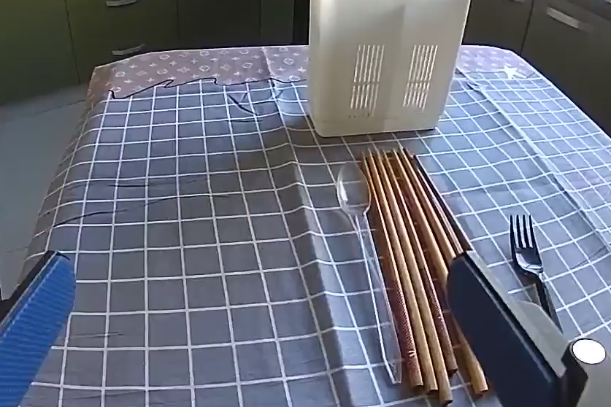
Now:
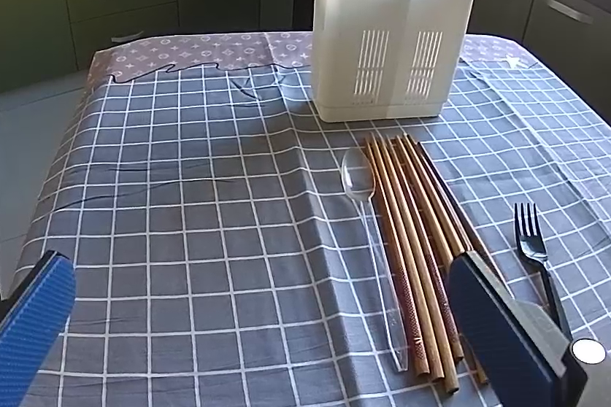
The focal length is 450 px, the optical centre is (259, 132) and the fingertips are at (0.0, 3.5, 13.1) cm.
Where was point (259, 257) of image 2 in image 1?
[255, 272]
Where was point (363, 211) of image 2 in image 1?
[359, 225]
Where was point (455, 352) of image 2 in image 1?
[449, 365]
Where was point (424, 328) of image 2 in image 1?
[418, 341]
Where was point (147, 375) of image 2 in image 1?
[144, 388]
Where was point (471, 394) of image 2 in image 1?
[465, 405]
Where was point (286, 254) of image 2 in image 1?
[282, 269]
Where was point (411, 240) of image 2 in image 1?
[406, 254]
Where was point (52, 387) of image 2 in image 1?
[51, 399]
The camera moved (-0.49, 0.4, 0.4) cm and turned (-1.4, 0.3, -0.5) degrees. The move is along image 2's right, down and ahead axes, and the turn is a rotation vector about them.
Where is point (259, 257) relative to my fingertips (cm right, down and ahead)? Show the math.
Match in image 1: (255, 272)
Lens distortion: small
Without the rotation = (255, 272) rotated by (1.4, -0.3, 0.5) degrees = (252, 260)
Shift in x = 252 - 259 = -7 px, too small to triangulate
Depth by eye ~ 29.1 cm
Right of the camera ~ 0.0 cm
Down from the camera ~ 8.4 cm
Offset = (right, down, depth) - fingertips = (0.0, 8.4, 29.1) - (0.0, 3.5, 13.1) = (0.0, 4.9, 16.0) cm
Would closing now pinch that exact spot? no
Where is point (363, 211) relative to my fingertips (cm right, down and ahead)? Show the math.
Match in image 1: (359, 225)
Lens distortion: small
Without the rotation = (359, 225) rotated by (1.4, -0.3, 0.5) degrees = (355, 214)
Shift in x = 355 - 363 = -8 px, too small to triangulate
Depth by eye ~ 32.7 cm
Right of the camera ~ 7.8 cm
Down from the camera ~ 5.9 cm
Offset = (right, down, depth) - fingertips = (7.8, 5.9, 32.7) - (0.0, 3.5, 13.1) = (7.8, 2.4, 19.6) cm
Would closing now pinch that exact spot? no
